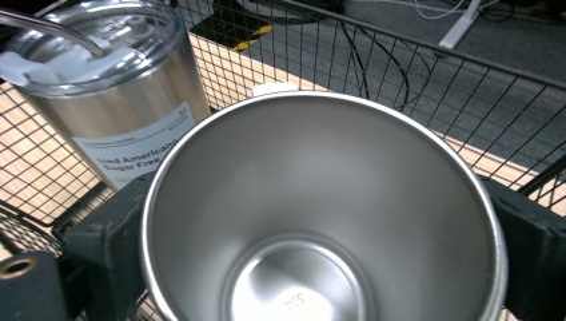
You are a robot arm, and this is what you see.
please estimate depth for the surface at (202, 94)

17.9 centimetres

Depth of the surface at (535, 39) from the viewer?

139.9 centimetres

What's the straight distance from the surface at (32, 96) over to the surface at (82, 14)?

5.5 centimetres

